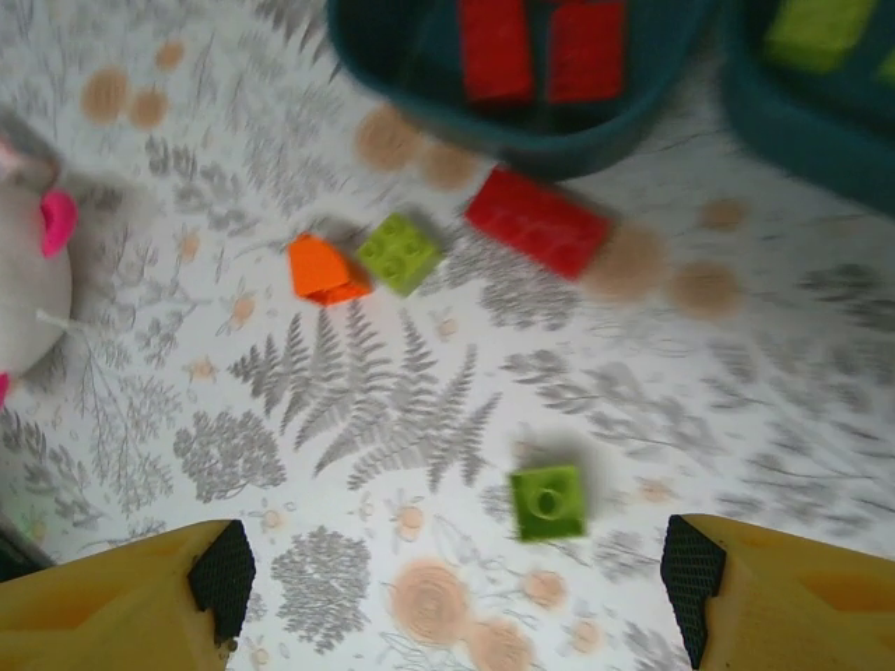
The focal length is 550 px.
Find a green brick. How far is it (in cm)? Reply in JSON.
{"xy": [400, 252], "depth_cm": 28.0}
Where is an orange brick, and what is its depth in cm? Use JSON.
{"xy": [322, 269], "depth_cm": 27.6}
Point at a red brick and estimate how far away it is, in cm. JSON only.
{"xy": [539, 221], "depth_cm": 26.4}
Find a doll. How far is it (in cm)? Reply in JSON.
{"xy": [30, 266], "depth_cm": 30.2}
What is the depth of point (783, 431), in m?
0.243
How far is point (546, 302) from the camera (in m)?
0.277
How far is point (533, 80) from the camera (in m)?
0.281
